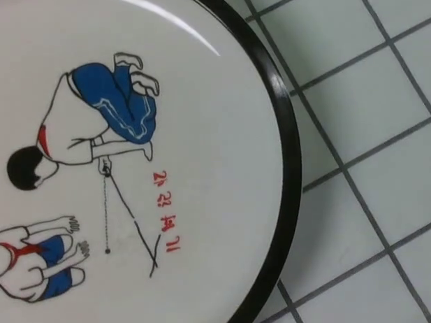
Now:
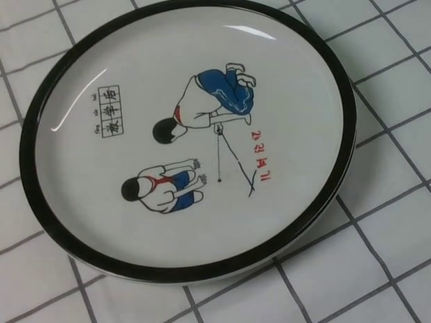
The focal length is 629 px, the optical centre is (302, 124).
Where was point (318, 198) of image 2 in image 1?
[245, 292]
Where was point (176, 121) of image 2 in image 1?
[41, 153]
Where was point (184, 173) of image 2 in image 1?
[57, 239]
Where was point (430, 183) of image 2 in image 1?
[395, 250]
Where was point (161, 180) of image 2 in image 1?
[23, 249]
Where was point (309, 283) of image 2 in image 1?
out of view
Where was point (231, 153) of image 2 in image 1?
[124, 207]
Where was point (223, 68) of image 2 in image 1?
[110, 62]
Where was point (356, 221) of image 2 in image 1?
[295, 306]
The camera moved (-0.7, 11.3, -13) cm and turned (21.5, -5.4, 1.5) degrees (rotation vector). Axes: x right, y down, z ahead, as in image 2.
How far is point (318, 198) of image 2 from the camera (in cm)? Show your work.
Match in image 1: (245, 292)
Lens distortion: small
Corrected for the turn = (245, 292) rotated by (-21.5, 5.4, -1.5) degrees = (309, 588)
Disparity in y = 588 - 198 = 390 px
Pixels from centre = 588 - 124 = 464 px
Depth = (focal length * move down - pixels from centre * move ahead) / disparity = (629 * 11.3 - 464 * (-13)) / 390 = (7107.7 - (-6032)) / 390 = 13139.7 / 390 = 33.7 cm
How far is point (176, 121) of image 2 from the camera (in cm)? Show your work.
Match in image 1: (41, 153)
Lens distortion: small
Corrected for the turn = (41, 153) rotated by (-21.5, 5.4, -1.5) degrees = (92, 407)
Disparity in y = 407 - 121 = 286 px
Pixels from centre = 407 - 124 = 283 px
Depth = (focal length * move down - pixels from centre * move ahead) / disparity = (629 * 11.3 - 283 * (-13)) / 286 = (7107.7 - (-3679)) / 286 = 10786.7 / 286 = 37.7 cm
